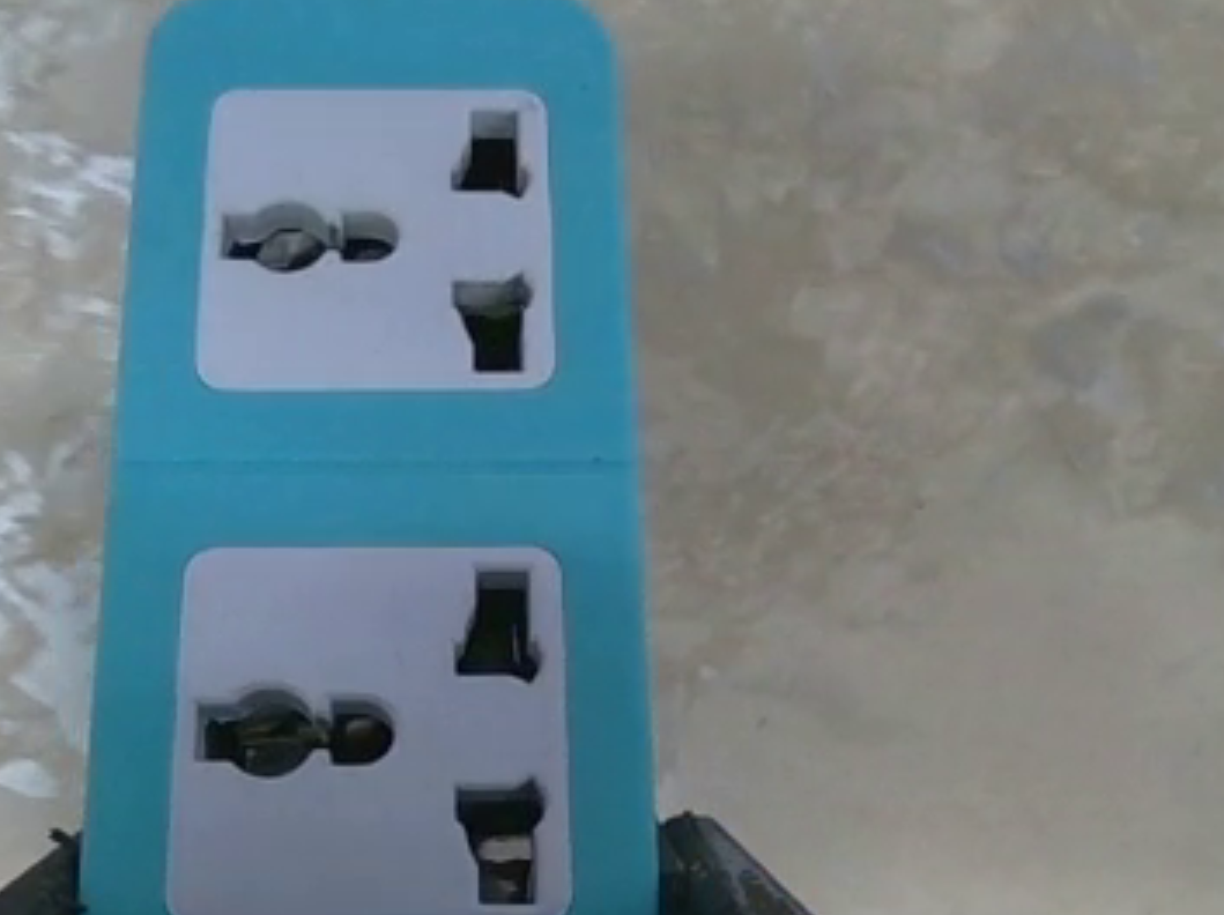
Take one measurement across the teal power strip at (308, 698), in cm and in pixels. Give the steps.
Physical size ≈ 4.9 cm
Opposite edges: (98, 698), (646, 698)
Size in pixels = 646 − 98 = 548 px
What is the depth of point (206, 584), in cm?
13.5
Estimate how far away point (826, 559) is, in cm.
20.6
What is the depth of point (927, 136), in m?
0.197
